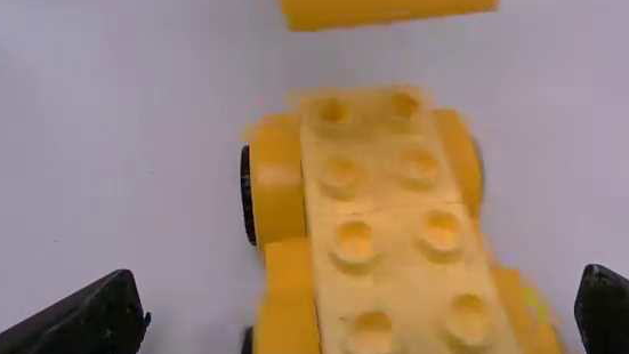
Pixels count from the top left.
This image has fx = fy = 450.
Which way is the yellow curved block at pixel x=277, y=196, left or right of the gripper jaws? Answer: left
How far in front of the end effector tip, along its axis, is the yellow curved block at pixel x=277, y=196 in inches? Answer: 0.3 inches
